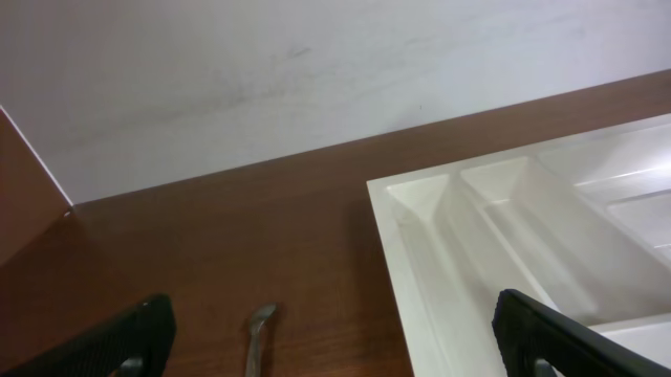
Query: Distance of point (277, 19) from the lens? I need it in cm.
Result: 52.2 cm
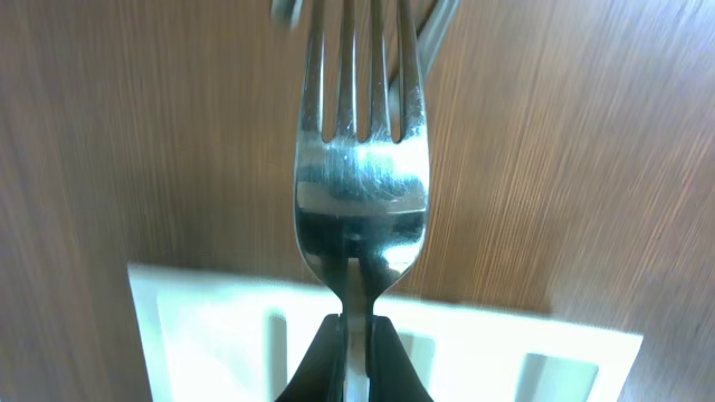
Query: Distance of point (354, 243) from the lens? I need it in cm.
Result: 8.0 cm
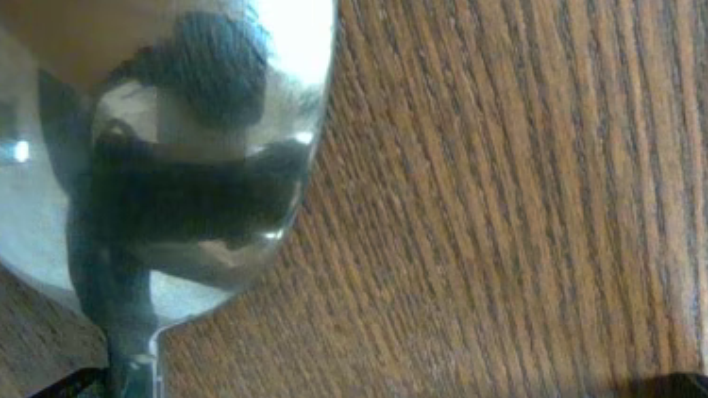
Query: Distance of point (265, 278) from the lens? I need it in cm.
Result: 9.0 cm
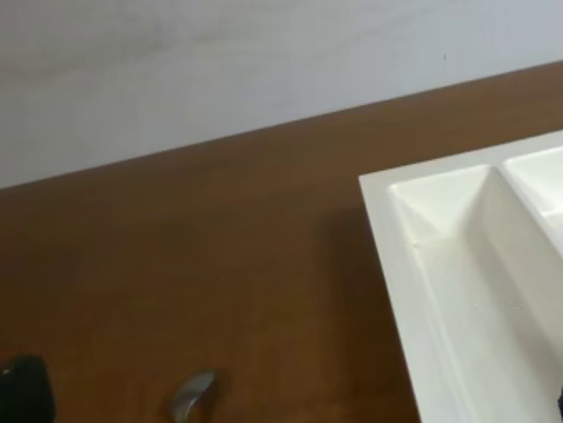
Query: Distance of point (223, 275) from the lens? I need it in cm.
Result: 41.3 cm
